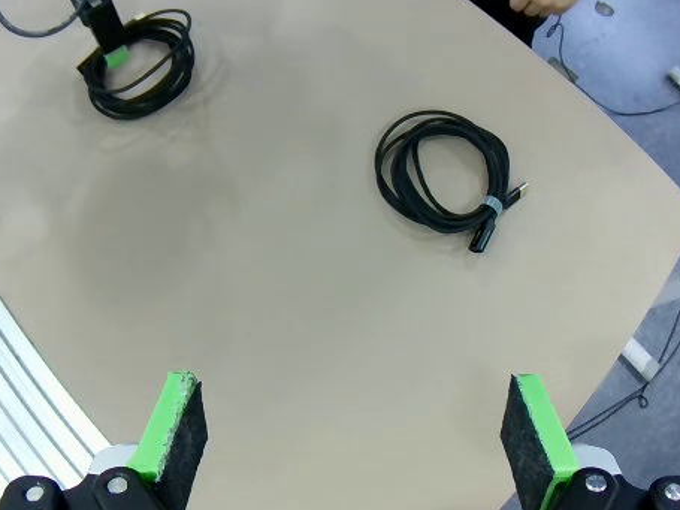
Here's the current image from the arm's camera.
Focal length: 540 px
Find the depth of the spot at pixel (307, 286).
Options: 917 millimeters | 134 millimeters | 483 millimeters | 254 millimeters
483 millimeters
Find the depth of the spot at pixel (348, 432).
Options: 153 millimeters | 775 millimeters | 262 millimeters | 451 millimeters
451 millimeters
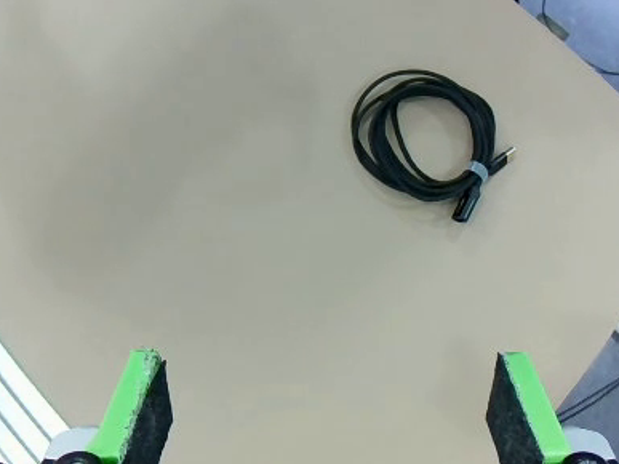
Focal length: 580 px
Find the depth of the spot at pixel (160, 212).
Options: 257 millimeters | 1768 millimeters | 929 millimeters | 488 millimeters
488 millimeters
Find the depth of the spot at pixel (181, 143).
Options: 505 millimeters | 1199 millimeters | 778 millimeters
505 millimeters
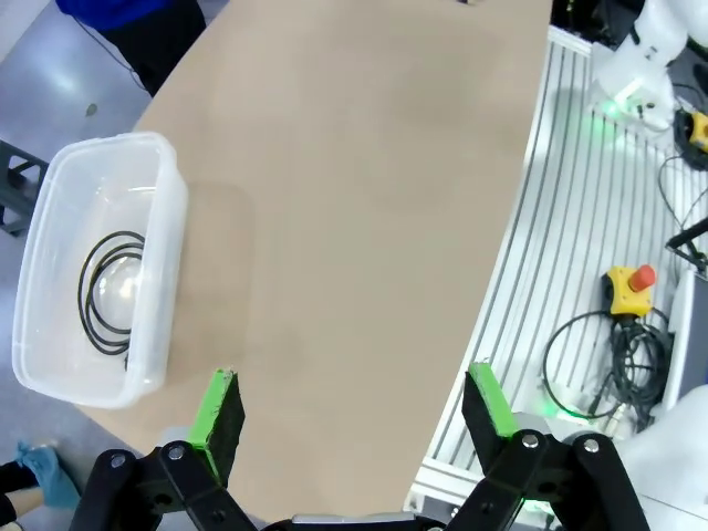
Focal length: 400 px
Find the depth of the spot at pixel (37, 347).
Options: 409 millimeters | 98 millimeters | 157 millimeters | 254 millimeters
409 millimeters
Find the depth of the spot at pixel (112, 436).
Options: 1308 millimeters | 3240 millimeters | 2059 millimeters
1308 millimeters
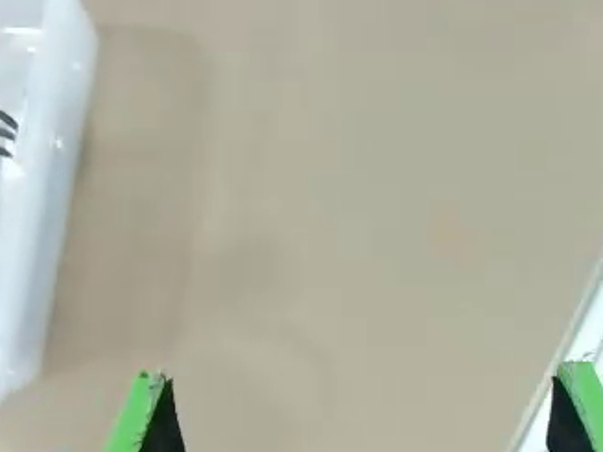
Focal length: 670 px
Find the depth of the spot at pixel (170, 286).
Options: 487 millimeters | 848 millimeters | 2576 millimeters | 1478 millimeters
487 millimeters
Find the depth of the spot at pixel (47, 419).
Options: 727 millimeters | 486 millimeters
486 millimeters
